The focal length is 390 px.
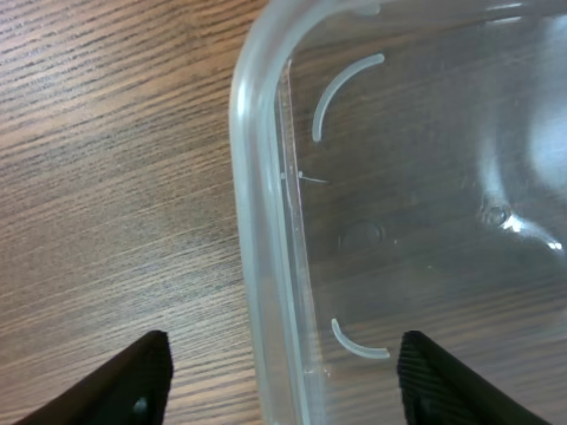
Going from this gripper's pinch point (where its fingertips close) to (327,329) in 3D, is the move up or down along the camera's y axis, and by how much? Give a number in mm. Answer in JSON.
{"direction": "down", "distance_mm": 24}

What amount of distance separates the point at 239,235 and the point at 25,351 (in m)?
0.12

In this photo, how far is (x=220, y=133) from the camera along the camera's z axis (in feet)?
0.48

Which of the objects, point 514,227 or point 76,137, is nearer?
point 76,137

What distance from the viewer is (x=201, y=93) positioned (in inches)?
5.52

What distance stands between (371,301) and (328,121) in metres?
0.09

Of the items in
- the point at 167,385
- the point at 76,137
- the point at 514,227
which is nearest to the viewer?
the point at 167,385

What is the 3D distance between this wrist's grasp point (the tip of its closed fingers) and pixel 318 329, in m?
0.10

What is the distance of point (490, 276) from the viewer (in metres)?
0.18

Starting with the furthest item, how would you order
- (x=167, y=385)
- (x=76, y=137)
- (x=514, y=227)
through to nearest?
1. (x=514, y=227)
2. (x=76, y=137)
3. (x=167, y=385)

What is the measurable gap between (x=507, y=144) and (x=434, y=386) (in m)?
0.12

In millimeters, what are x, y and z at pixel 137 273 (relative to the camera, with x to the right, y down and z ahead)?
(-64, 27, 170)

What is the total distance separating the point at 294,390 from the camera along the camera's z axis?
0.678ft

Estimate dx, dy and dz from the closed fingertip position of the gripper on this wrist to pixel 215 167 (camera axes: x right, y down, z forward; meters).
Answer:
(-0.027, -0.052, 0.057)

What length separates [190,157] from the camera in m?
0.15

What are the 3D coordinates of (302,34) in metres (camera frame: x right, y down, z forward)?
(0.007, -0.062, 0.134)

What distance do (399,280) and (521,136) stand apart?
0.08 meters

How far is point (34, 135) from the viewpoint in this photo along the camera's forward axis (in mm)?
143

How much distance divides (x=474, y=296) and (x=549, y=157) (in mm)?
73

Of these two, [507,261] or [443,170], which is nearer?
[443,170]

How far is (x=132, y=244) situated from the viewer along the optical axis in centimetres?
16.4

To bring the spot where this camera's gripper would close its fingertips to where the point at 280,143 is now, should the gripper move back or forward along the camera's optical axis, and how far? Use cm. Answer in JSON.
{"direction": "forward", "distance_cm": 5.4}

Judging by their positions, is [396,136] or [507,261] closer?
[396,136]

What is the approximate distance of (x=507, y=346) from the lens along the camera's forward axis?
0.664ft

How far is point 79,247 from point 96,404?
0.12 m

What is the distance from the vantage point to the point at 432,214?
6.55 inches

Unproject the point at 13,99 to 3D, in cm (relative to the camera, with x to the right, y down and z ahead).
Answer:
(-9.7, -4.0, 13.8)
